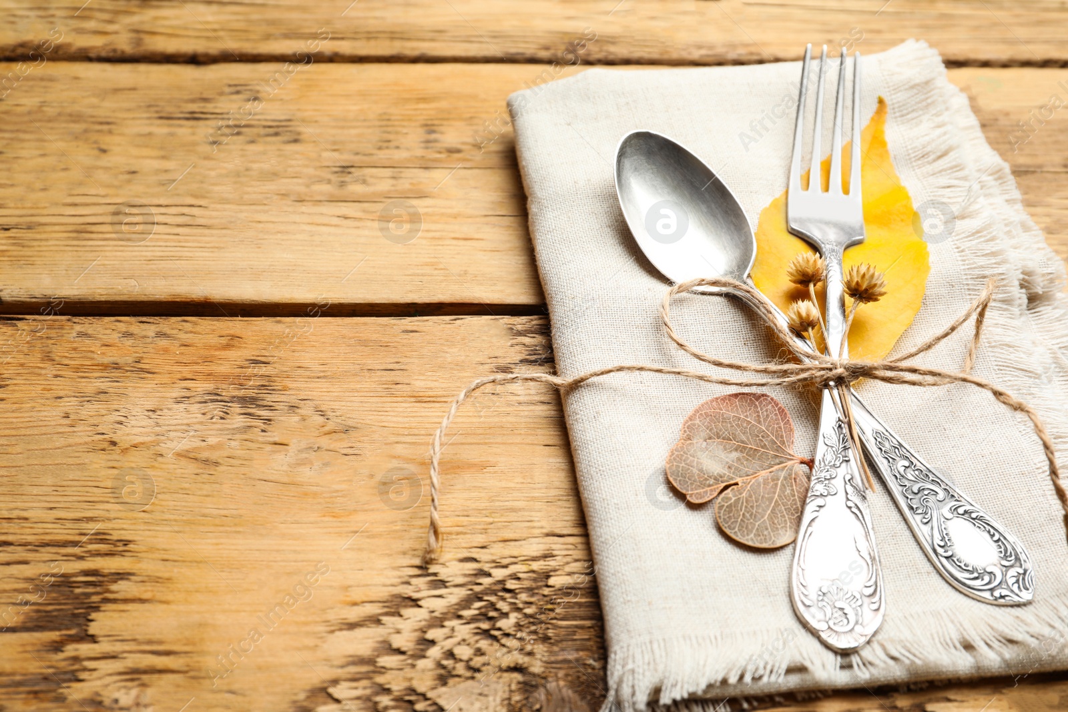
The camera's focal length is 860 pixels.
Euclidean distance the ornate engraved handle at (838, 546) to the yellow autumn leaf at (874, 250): 113 millimeters
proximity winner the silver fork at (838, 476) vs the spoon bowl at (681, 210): the silver fork
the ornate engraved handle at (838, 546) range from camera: 255 millimeters
